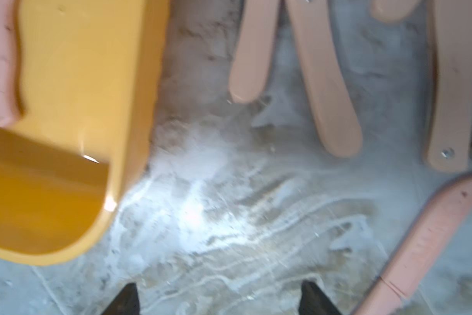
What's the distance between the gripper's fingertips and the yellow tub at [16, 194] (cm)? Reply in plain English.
From the end effector fingertips to the yellow tub it is 14.7 cm.
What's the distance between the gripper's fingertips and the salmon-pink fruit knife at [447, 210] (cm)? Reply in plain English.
From the end effector fingertips to the salmon-pink fruit knife at [447, 210] it is 15.2 cm.
